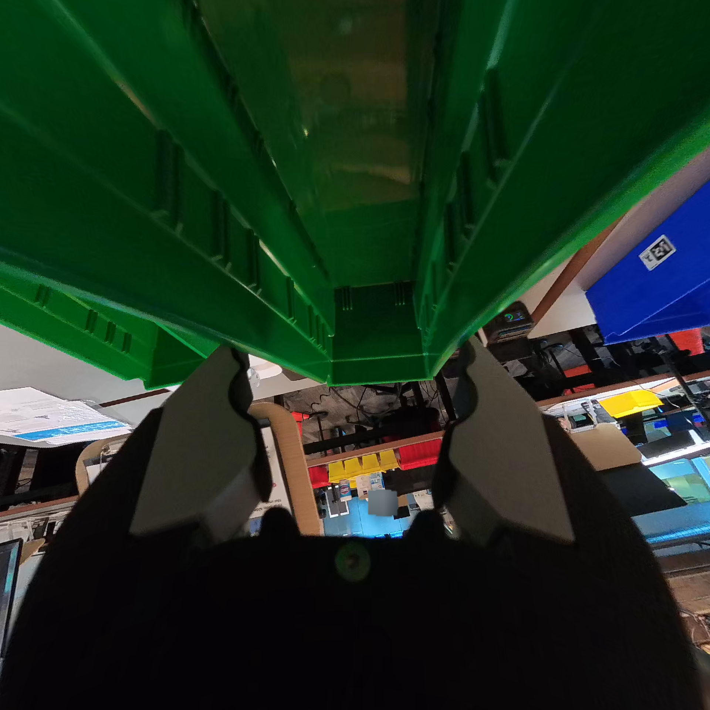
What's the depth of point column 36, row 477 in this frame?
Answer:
220 cm
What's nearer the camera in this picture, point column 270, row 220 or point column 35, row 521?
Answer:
Point column 270, row 220
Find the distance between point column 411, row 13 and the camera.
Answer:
11 cm
